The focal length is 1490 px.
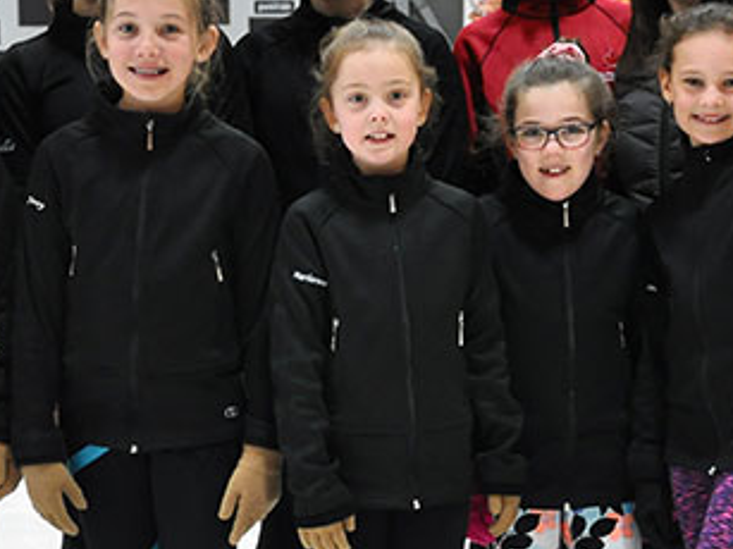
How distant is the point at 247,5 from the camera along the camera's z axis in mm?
12373

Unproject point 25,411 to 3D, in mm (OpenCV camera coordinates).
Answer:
(-468, 190, 2076)

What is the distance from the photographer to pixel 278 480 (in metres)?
2.13

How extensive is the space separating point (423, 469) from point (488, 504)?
0.18m

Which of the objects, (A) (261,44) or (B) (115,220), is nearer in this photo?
(B) (115,220)

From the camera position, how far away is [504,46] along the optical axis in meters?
2.59

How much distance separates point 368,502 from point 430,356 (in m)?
0.22

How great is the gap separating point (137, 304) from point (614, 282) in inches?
26.8

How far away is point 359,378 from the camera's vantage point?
2.05 metres

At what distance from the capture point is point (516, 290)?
2160 millimetres

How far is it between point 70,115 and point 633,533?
3.66ft

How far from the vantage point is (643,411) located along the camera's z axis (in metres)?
2.14

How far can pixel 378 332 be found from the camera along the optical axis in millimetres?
2044

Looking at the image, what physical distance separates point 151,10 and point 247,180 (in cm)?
27

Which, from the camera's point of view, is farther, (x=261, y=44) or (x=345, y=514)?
(x=261, y=44)

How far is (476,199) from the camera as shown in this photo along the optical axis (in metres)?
2.16

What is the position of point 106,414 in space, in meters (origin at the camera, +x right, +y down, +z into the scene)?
(-0.36, 0.19, 2.09)

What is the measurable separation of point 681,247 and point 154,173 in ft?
2.47

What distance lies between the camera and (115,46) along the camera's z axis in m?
2.13

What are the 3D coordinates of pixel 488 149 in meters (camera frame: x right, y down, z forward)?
(0.20, -0.20, 2.39)
